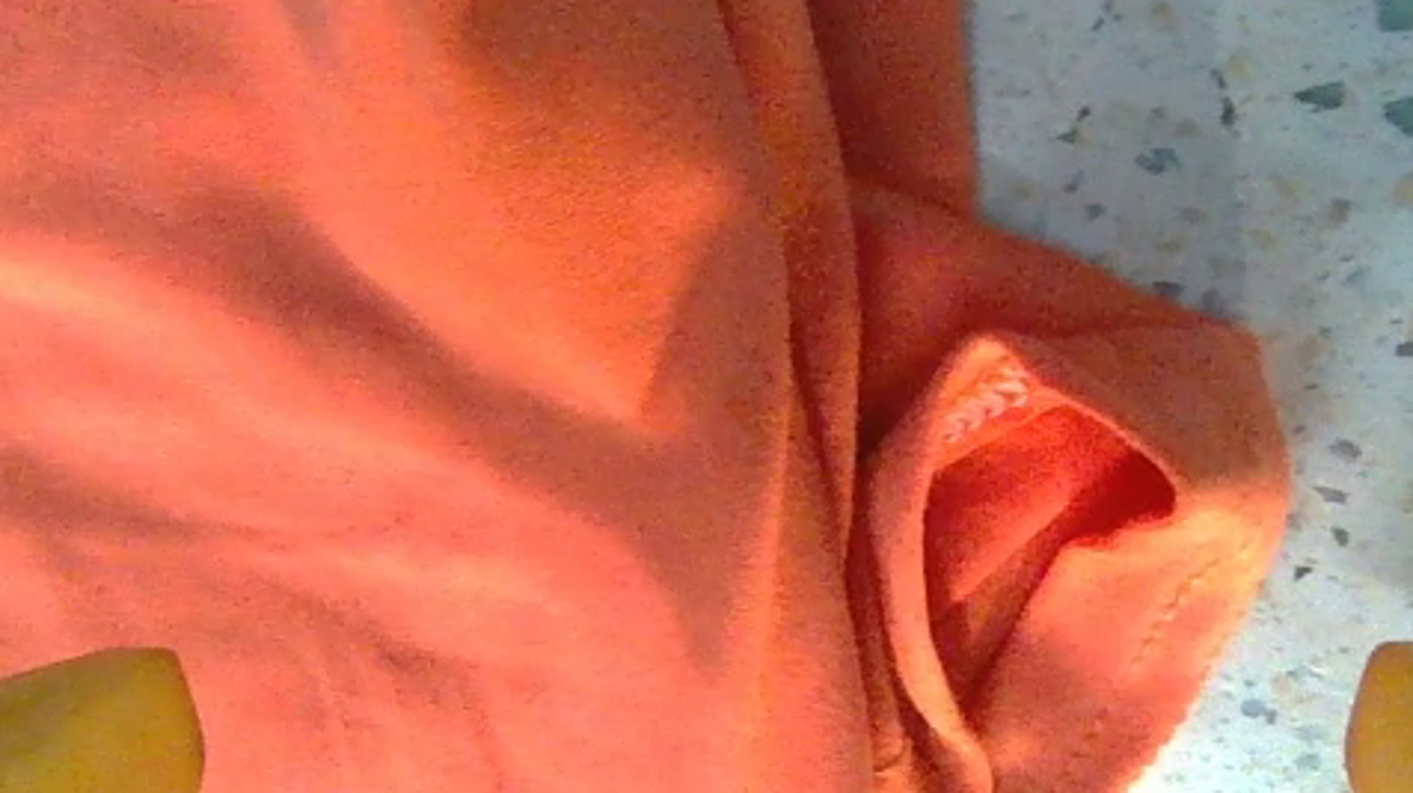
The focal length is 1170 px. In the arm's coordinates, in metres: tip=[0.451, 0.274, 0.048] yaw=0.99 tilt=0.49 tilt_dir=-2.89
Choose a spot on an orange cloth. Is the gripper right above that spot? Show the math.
Orange cloth: at (402, 271)
Where the gripper would land: (826, 633)
Gap right in the image ≈ -0.039 m
Gap up in the image ≈ 0.033 m
Image right, in the arm's axes = (cos(yaw), sin(yaw)) = (cos(0.99), sin(0.99)) = (0.549, 0.836)
Image up, in the arm's axes = (-sin(yaw), cos(yaw)) = (-0.836, 0.549)
Move = gap right × image right + gap up × image up = -0.039 × (0.549, 0.836) + 0.033 × (-0.836, 0.549) = (-0.049, -0.014) m
New position = tip + move = (0.451, 0.274) + (-0.049, -0.014) = (0.402, 0.260) m
Distance to move = √((-0.049)² + (-0.014)²) = 0.051 m
Lined up (within 0.02 m)? 0.051 ≥ 0.02, so no
